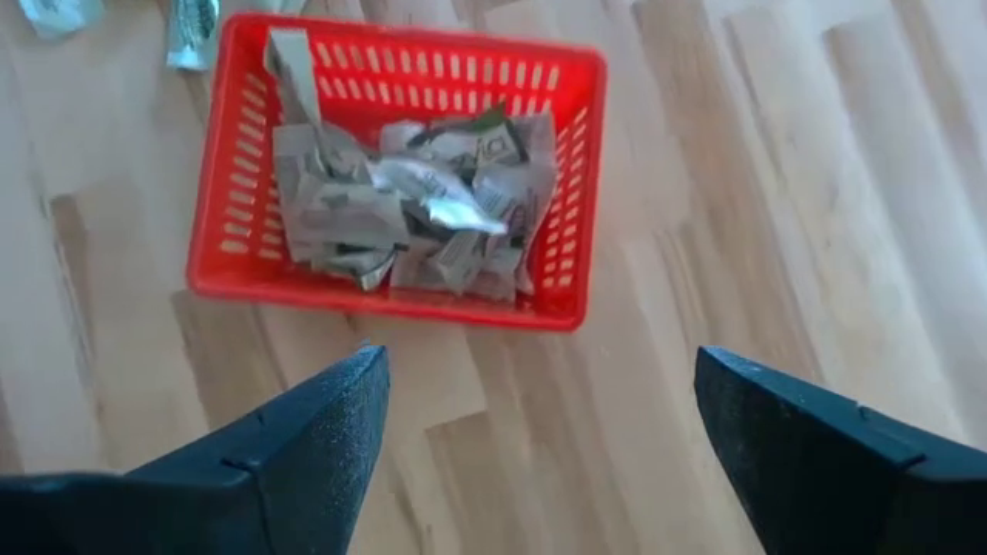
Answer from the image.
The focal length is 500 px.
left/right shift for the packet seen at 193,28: 17 centimetres left
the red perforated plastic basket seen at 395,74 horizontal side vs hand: Left
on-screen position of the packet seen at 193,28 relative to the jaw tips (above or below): Above
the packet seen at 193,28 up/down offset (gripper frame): 9 centimetres up
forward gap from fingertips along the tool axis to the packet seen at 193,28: 18 centimetres
